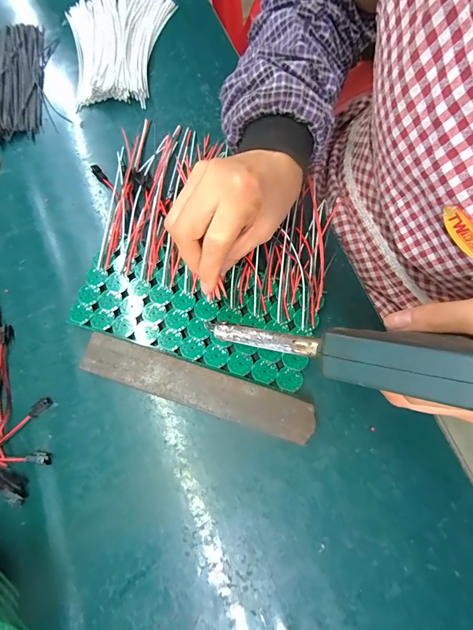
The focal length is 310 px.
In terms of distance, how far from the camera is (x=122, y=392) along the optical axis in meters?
0.269

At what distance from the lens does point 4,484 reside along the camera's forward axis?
247mm

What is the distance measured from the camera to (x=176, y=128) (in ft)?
1.095

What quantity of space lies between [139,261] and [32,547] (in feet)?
0.825

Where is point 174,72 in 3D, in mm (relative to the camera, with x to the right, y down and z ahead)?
(-72, -281, 358)

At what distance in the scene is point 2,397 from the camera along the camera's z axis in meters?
0.271

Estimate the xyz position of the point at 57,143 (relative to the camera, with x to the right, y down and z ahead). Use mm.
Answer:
(-199, -190, 344)

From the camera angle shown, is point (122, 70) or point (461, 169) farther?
point (122, 70)

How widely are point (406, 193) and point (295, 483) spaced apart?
0.242 meters

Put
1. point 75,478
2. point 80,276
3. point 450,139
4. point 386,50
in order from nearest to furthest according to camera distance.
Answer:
point 450,139 → point 386,50 → point 75,478 → point 80,276

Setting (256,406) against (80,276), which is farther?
(80,276)

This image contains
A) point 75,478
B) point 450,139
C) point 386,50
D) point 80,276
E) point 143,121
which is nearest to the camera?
point 450,139

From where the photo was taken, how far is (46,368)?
0.280 m

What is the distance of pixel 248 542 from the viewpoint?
23.5cm

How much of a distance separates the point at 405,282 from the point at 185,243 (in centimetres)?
22.6

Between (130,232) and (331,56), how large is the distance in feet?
0.820

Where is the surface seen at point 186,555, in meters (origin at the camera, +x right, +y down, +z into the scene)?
(-0.039, 0.188, 0.237)

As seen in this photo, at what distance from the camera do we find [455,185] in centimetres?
18.6

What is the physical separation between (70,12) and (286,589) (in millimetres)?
639

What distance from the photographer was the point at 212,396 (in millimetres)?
249

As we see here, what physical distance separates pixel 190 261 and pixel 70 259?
14.7 centimetres

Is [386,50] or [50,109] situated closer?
[386,50]

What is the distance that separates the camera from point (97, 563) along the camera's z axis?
23.7 cm
